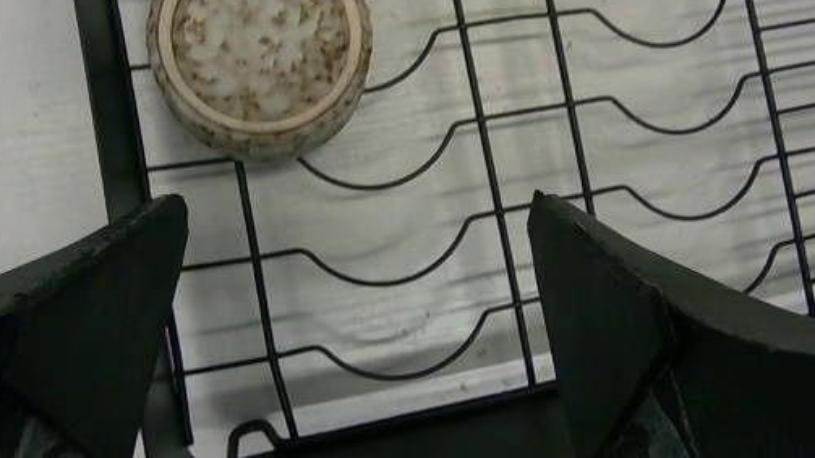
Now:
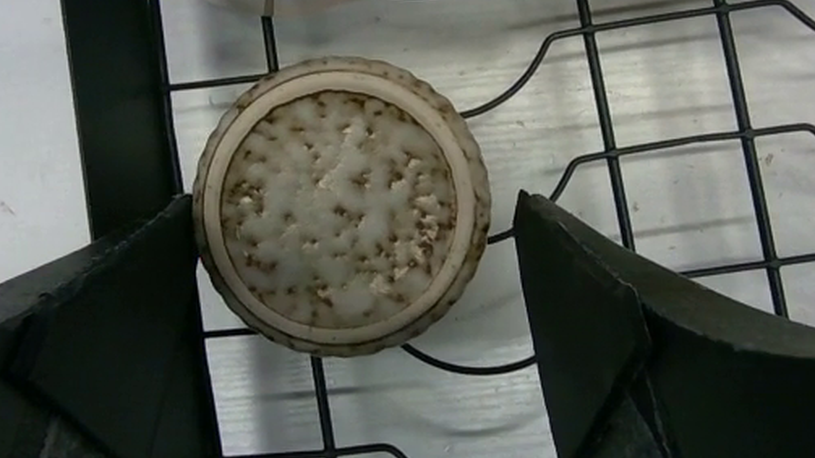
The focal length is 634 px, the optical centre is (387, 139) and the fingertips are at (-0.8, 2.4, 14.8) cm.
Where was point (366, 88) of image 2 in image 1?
out of view
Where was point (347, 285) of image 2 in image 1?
[270, 93]
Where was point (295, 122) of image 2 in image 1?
out of view
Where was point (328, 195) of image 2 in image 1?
[254, 30]
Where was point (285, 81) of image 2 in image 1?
out of view
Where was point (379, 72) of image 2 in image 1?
out of view
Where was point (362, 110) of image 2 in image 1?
out of view
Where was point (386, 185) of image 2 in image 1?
[297, 22]
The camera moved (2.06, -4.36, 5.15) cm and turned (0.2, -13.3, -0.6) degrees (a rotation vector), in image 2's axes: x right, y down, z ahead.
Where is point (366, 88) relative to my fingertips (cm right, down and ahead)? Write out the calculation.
In image 1: out of view, so can't triangulate
Estimated depth ≈ 13.6 cm
Right of the camera = (x - centre x) * depth / focal length = (366 - 387) * 13.6 / 634 = -0.5 cm
Down from the camera = (y - centre y) * depth / focal length = (88 - 139) * 13.6 / 634 = -1.1 cm
Offset = (right, down, depth) - fingertips = (-0.5, -1.1, 13.6) - (-0.8, 2.4, 14.8) = (0.3, -3.5, -1.2) cm
Between the fingers? no
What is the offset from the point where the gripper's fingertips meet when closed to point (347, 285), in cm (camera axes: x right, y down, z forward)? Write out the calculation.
In image 1: (270, 93)
Lens distortion: small
Corrected for the turn = (270, 93) rotated by (-0.2, 13.3, 0.6) degrees = (419, 95)
Parallax in y = 95 - 285 = -190 px
Pixels from centre = 95 - 139 = -44 px
Depth = (focal length * move down - pixels from centre * move ahead) / parallax = (634 * (-4.36) - (-44) * 5.15) / (-190) = (-2764.24 - (-226.6)) / (-190) = -2537.64 / (-190) = 13.4 cm
Right of the camera = (x - centre x) * depth / focal length = (347 - 387) * 13.4 / 634 = -0.8 cm
Down from the camera = (y - centre y) * depth / focal length = (285 - 139) * 13.4 / 634 = 3.1 cm
Offset = (right, down, depth) - fingertips = (-0.8, 3.1, 13.4) - (-0.8, 2.4, 14.8) = (0.0, 0.7, -1.4) cm
Between the fingers? yes
